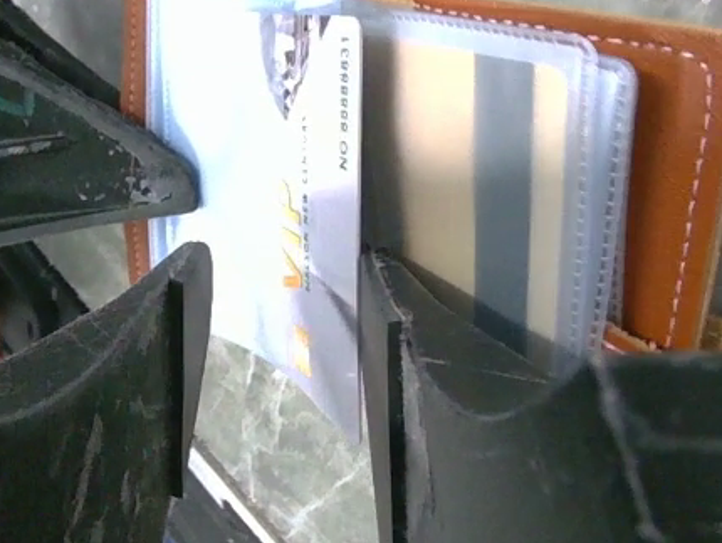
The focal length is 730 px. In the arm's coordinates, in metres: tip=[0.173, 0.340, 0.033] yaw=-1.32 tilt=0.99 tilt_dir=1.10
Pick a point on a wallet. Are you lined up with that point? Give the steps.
Wallet: at (687, 66)
Going straight down, the gripper lands at: (322, 251)
Gap right in the image ≈ 0.068 m
Gap up in the image ≈ 0.047 m
Image right, in the arm's axes = (cos(yaw), sin(yaw)) = (cos(-1.32), sin(-1.32)) = (0.248, -0.969)
Image up, in the arm's axes = (-sin(yaw), cos(yaw)) = (0.969, 0.248)
Move = gap right * image right + gap up * image up = 0.068 * (0.248, -0.969) + 0.047 * (0.969, 0.248) = (0.062, -0.054) m
New position = tip + move = (0.173, 0.340) + (0.062, -0.054) = (0.235, 0.286) m
Distance to move = sqrt(0.062^2 + (-0.054)^2) = 0.082 m
Lined up (within 0.02 m)? 0.082 >= 0.02, so no
